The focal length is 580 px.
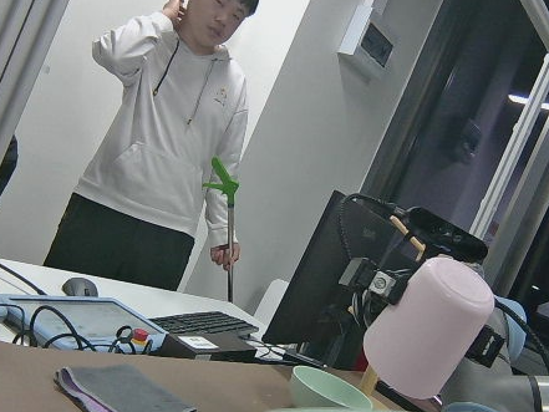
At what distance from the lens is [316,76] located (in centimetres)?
259.8

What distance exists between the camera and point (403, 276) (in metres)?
0.408

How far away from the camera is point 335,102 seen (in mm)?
2743

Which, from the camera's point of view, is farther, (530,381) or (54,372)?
(54,372)

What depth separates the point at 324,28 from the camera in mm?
2552

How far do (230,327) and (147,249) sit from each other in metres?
0.433

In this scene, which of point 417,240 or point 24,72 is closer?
point 417,240

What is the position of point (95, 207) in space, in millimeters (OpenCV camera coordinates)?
(-512, 5, 1687)

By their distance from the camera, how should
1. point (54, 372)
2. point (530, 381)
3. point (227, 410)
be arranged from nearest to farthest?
point (530, 381)
point (54, 372)
point (227, 410)

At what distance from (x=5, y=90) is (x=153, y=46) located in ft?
3.708

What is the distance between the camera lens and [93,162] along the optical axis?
1717mm

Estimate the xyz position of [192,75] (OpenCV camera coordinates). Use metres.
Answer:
(-0.241, -0.384, 1.746)

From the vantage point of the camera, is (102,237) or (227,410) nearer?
(227,410)

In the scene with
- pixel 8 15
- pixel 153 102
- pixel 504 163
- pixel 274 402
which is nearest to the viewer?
pixel 8 15

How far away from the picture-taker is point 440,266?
15.47 inches

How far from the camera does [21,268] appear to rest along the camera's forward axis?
134.7 centimetres

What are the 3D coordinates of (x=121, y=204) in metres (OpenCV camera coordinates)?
(-0.439, -0.002, 1.692)

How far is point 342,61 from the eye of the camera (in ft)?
8.876

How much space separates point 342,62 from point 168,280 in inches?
55.40

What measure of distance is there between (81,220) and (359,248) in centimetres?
84.6

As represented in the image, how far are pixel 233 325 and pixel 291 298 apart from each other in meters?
0.501

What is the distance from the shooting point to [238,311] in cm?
178.7

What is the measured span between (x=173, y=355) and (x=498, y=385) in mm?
693
